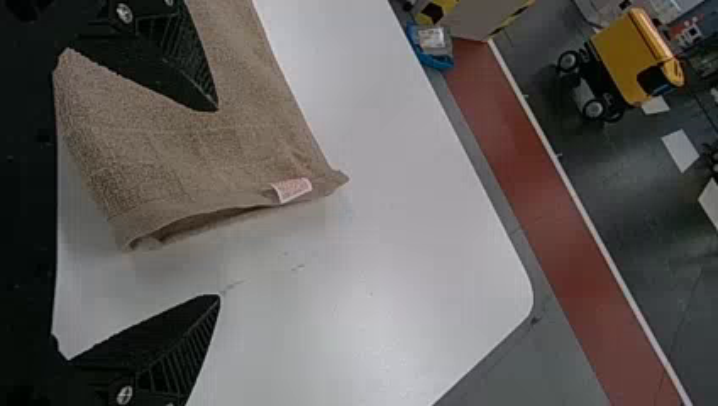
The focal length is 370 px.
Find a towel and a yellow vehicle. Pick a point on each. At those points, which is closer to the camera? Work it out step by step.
Towel: pixel (183, 166), depth ≈ 24.1 cm
Yellow vehicle: pixel (627, 68), depth ≈ 314.5 cm
Depths: 24.1 < 314.5
Answer: towel
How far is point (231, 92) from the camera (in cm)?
28.8
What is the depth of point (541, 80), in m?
3.22
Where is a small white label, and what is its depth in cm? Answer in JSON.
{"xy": [292, 188], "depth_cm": 26.5}
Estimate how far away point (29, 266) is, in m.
0.10
